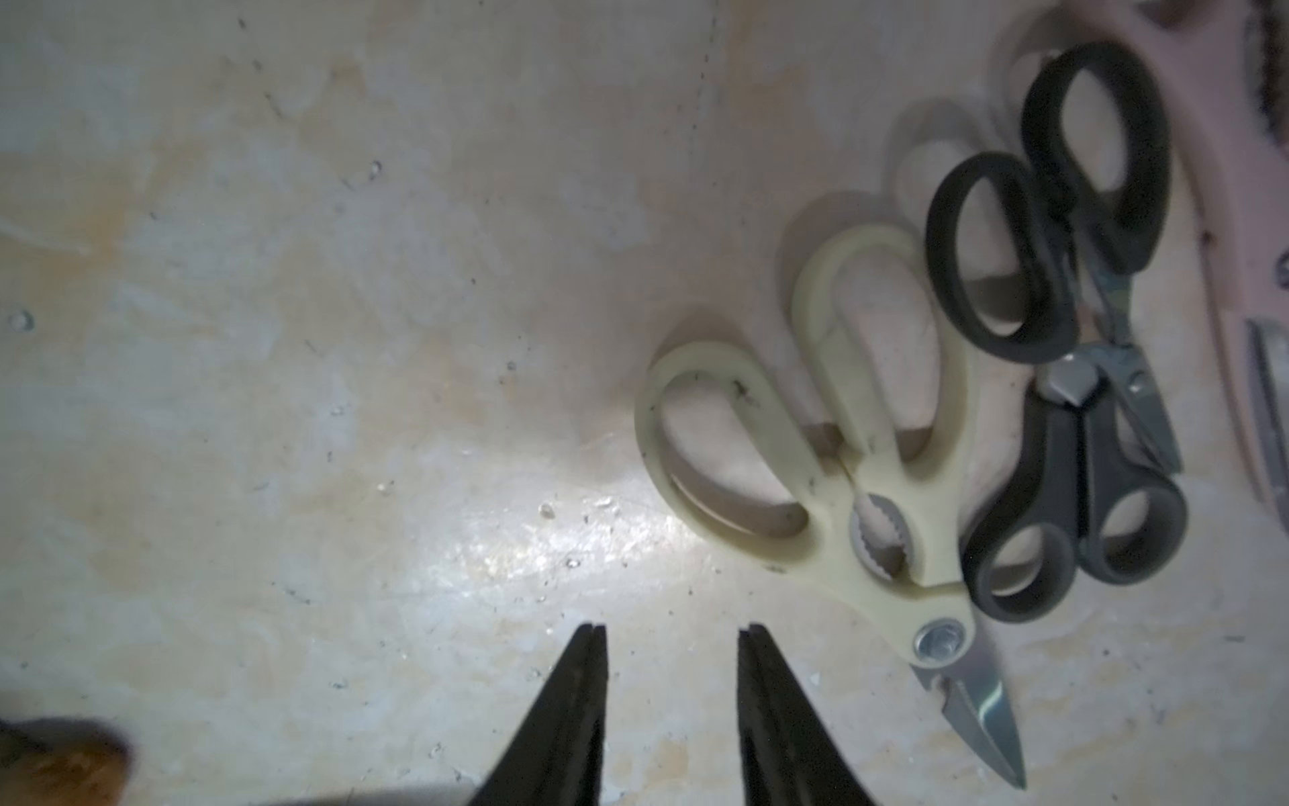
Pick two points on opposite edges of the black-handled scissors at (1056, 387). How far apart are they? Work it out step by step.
Real size ≈ 13.3 cm
Endpoints: (1041, 70), (1066, 591)
Size in the image = √((1066 - 1041)² + (591 - 70)²) = 522 px
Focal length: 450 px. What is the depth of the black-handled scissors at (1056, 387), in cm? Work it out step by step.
Distance = focal length × real size / size in the image = 450 × 13.3 / 522 = 11.5 cm
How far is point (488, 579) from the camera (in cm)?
13.1
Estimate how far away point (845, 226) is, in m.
0.108
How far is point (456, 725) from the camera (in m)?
0.146
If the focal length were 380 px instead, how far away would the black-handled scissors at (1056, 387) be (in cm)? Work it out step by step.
Distance = focal length × real size / size in the image = 380 × 13.3 / 522 = 9.7 cm
